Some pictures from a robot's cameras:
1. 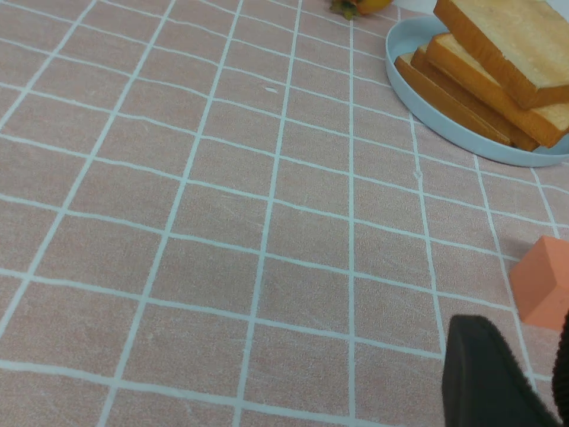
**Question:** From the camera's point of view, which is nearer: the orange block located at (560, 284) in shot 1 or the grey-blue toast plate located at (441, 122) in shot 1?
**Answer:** the orange block

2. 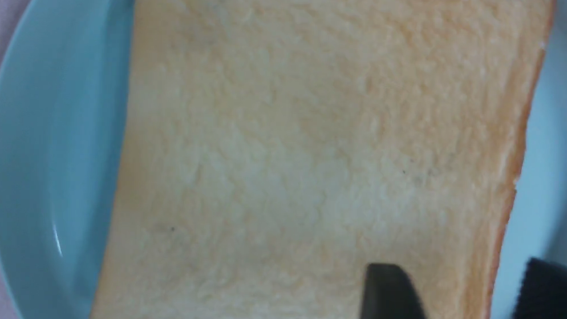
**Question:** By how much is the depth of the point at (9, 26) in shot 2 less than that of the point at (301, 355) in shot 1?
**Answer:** 7.0 centimeters

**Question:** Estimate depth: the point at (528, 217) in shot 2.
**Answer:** about 17.0 centimeters

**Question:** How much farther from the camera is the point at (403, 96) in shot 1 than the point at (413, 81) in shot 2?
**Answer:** 27.2 centimeters

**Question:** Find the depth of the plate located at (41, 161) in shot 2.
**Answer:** about 18.3 centimeters

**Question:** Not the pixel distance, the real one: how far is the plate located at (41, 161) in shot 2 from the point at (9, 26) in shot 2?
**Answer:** about 5.3 centimeters

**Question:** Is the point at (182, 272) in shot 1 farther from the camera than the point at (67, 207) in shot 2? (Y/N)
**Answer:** Y

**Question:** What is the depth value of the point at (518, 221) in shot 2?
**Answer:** about 17.0 centimeters

